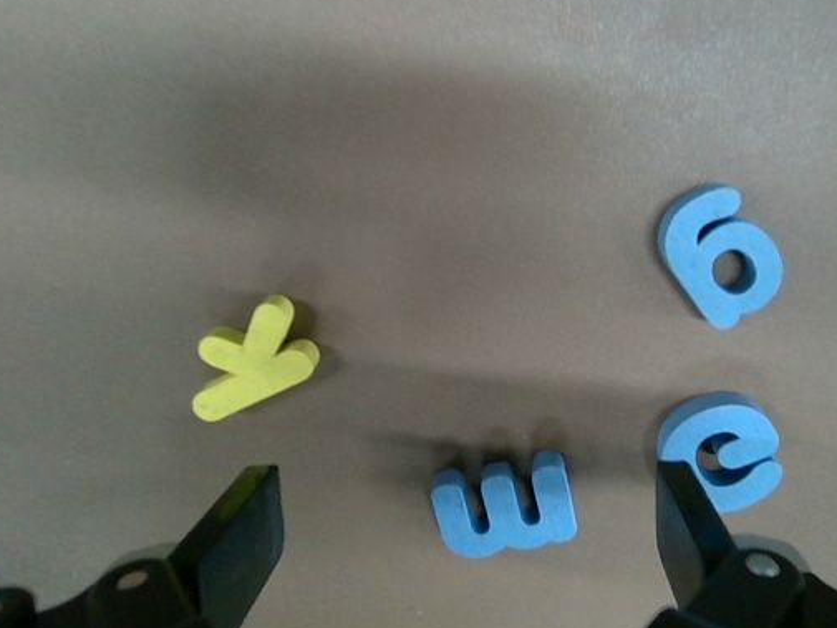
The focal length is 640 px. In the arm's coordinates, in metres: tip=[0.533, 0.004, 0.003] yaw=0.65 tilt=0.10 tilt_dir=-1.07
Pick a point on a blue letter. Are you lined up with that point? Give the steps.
Blue letter: pixel (504, 502)
Spot straight below the gripper: (471, 454)
Gap right in the picture: about 0.009 m
Gap up in the picture: about -0.011 m
Picture right, in the arm's axes = (cos(yaw), sin(yaw)) = (cos(0.65), sin(0.65)) = (0.796, 0.605)
Picture up, in the arm's axes = (-sin(yaw), cos(yaw)) = (-0.605, 0.796)
Move = gap right * picture right + gap up * picture up = 0.009 * (0.796, 0.605) + (-0.011) * (-0.605, 0.796) = (0.014, -0.003) m
New position = tip + move = (0.533, 0.004) + (0.014, -0.003) = (0.547, 0.001) m
Length of the move = sqrt(0.014^2 + (-0.003)^2) = 0.014 m
Lined up (within 0.02 m)? 0.014 < 0.02, so yes
